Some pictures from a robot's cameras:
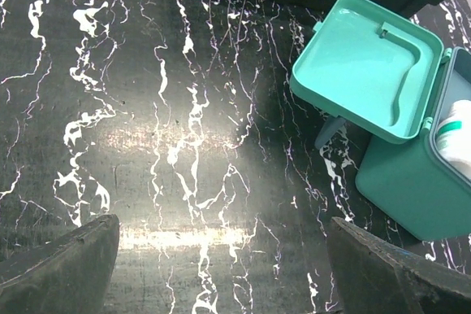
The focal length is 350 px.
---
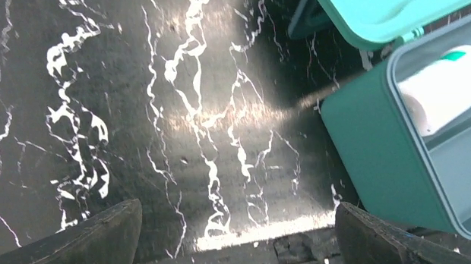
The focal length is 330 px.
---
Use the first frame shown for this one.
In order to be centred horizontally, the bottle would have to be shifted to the left.
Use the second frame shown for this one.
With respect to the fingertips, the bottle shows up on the right side of the frame.
